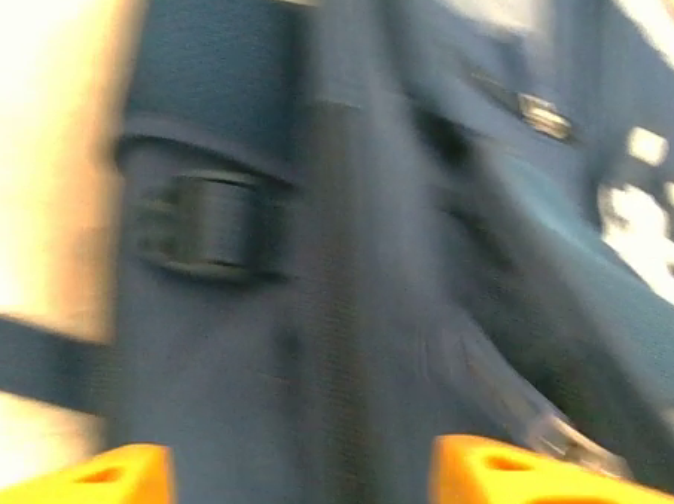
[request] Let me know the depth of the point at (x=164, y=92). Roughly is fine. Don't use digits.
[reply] nineteen centimetres
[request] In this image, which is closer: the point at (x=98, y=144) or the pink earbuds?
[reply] no pink earbuds visible
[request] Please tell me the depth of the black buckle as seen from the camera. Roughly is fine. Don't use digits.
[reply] eighteen centimetres
